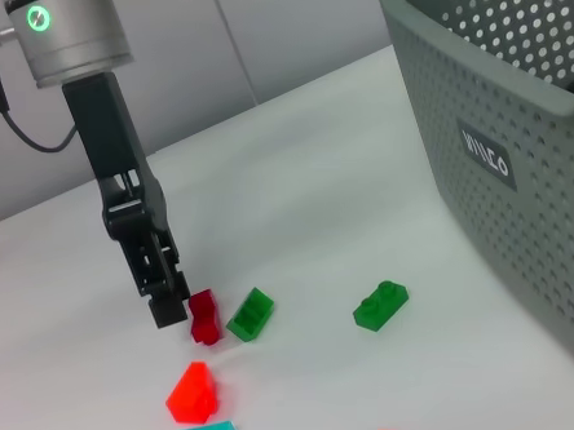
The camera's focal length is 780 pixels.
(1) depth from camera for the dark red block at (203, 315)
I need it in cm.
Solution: 49.3 centimetres
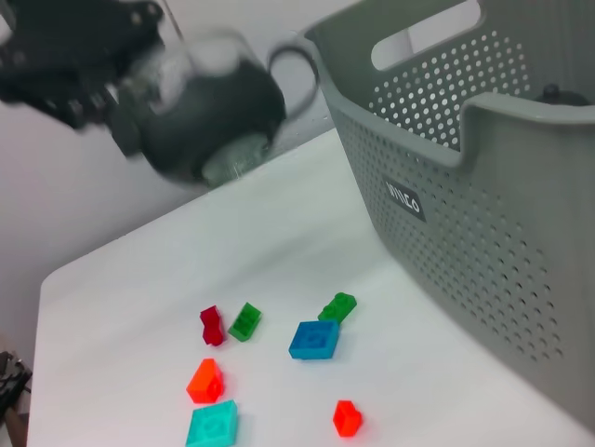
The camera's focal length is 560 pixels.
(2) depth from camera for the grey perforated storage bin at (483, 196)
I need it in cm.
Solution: 26.3 centimetres
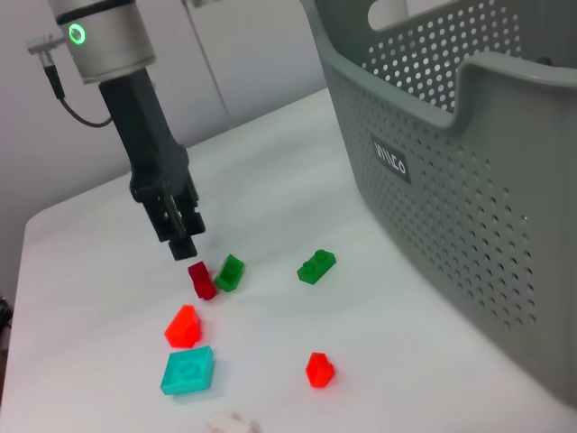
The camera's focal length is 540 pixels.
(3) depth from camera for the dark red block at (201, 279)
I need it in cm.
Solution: 46.7 centimetres
